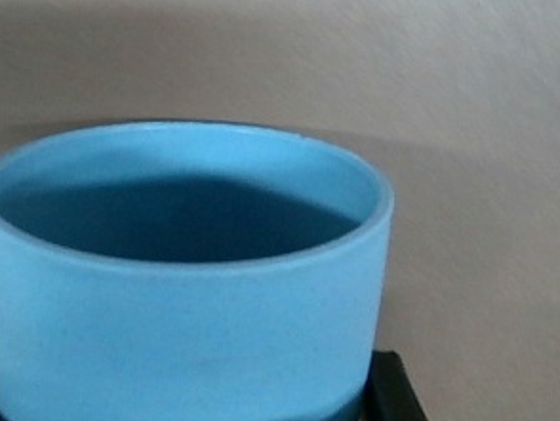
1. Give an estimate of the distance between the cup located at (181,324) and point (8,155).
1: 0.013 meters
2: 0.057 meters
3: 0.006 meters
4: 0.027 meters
2: 0.057 meters
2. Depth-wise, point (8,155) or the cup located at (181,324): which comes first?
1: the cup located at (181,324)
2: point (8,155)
1: the cup located at (181,324)
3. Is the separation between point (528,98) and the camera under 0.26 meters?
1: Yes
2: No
1: Yes
